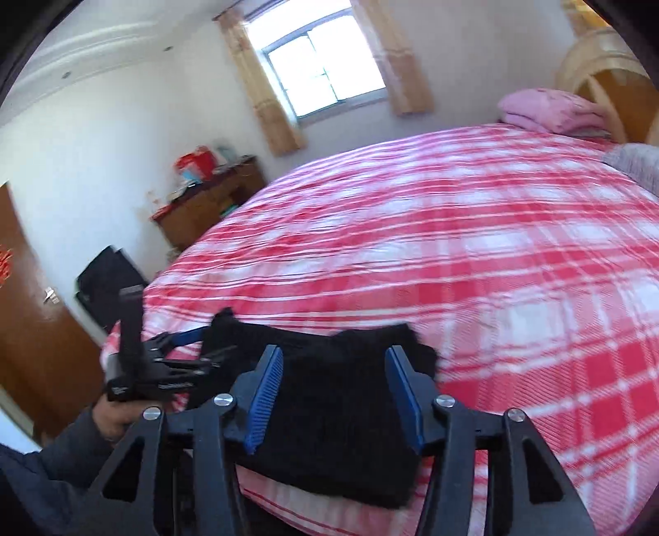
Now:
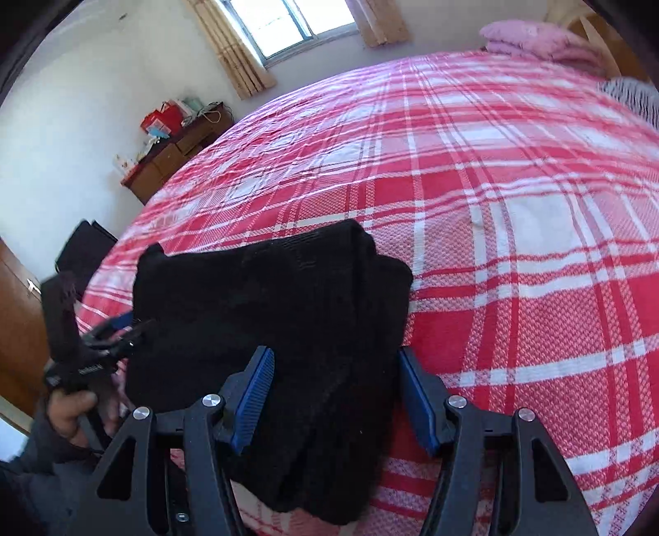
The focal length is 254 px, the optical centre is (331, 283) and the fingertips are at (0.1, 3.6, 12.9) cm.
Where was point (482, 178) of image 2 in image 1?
[493, 287]
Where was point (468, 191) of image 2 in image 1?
[481, 299]
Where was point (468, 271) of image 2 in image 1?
[478, 355]
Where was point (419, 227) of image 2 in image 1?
[447, 324]
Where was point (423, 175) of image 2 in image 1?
[451, 283]
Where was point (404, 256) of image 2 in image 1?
[436, 344]
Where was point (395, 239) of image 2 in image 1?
[430, 332]
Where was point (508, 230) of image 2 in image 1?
[506, 328]
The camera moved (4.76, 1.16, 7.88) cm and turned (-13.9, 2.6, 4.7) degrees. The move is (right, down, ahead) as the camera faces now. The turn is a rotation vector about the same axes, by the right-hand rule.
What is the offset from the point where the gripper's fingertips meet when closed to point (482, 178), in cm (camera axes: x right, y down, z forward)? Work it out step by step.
In image 1: (493, 287)
Lens distortion: too large to triangulate
Estimated depth: about 14.7 cm
Right of the camera: about 10.9 cm
Down from the camera: about -7.6 cm
Offset = (right, down, depth) - fingertips = (10.9, -7.6, 14.7) - (0.1, 3.6, 12.9) = (10.8, -11.2, 1.8) cm
Would closing now pinch that exact spot? no
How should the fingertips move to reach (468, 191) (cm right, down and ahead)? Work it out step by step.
In image 1: (481, 299)
Lens distortion: too large to triangulate
Estimated depth: about 14.6 cm
Right of the camera: about 9.3 cm
Down from the camera: about -6.2 cm
Offset = (right, down, depth) - fingertips = (9.3, -6.2, 14.6) - (0.1, 3.6, 12.9) = (9.2, -9.8, 1.7) cm
Would closing now pinch that exact spot? no
